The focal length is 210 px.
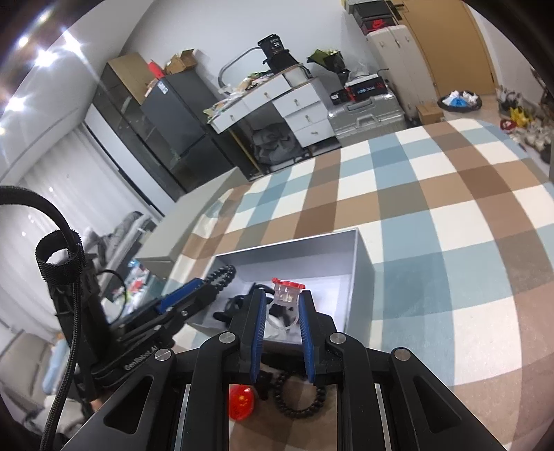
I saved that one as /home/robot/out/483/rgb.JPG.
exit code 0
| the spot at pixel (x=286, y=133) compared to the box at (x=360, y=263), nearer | the box at (x=360, y=263) |
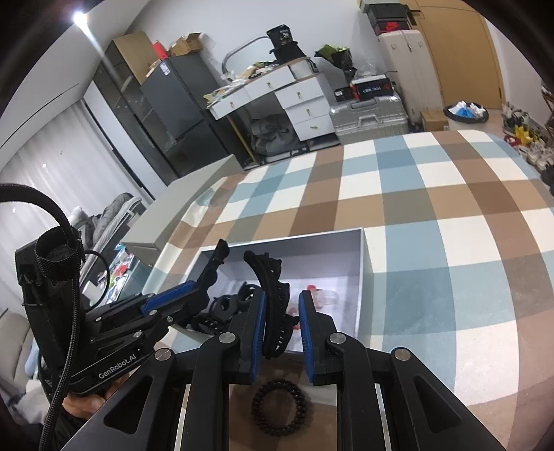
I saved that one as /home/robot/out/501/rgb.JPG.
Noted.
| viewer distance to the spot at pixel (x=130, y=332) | 11.1 centimeters |
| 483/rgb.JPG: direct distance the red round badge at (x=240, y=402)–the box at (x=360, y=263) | 17.6 centimeters |
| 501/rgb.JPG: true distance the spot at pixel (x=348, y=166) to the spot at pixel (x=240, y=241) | 22.9 centimeters |
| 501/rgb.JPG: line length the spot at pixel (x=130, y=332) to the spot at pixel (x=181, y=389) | 8.2 centimeters |
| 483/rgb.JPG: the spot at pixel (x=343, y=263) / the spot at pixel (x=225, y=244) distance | 27.8 centimeters |
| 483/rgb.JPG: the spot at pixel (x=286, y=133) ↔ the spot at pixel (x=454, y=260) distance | 195.0 centimeters |
